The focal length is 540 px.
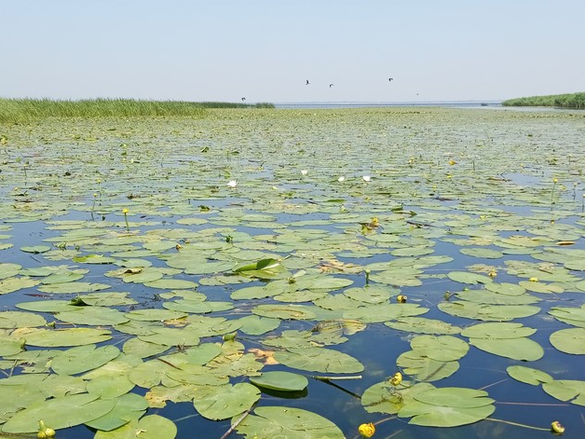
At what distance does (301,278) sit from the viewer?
276 centimetres

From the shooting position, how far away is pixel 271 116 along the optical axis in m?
27.1

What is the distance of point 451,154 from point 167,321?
764 centimetres

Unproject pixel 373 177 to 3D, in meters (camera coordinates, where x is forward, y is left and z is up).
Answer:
(6.39, -0.94, 0.48)

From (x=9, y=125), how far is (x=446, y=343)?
17.6 m

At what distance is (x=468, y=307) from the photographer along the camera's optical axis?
7.77ft

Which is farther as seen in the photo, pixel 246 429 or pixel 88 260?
pixel 88 260

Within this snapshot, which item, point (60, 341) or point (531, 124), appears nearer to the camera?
point (60, 341)

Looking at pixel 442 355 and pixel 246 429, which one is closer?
pixel 246 429

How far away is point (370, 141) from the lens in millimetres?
11861

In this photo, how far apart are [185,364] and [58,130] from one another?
14.2 m

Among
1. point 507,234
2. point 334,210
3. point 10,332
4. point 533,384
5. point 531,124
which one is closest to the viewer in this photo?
point 533,384

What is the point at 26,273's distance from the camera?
281cm

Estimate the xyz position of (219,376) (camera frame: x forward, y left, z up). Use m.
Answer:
(1.75, 0.25, -0.52)

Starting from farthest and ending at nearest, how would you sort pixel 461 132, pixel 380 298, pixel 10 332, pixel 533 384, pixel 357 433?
pixel 461 132 > pixel 380 298 > pixel 10 332 > pixel 533 384 > pixel 357 433

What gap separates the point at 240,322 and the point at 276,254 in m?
1.02

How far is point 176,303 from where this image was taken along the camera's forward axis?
2.40 meters

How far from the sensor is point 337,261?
3.06 m

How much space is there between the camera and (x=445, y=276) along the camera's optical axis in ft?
9.17

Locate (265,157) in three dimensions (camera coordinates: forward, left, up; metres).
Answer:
(8.66, 0.45, 0.99)

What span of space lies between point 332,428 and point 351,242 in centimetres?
207

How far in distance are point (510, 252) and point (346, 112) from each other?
33.8m

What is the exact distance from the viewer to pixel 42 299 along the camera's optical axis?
8.00 ft
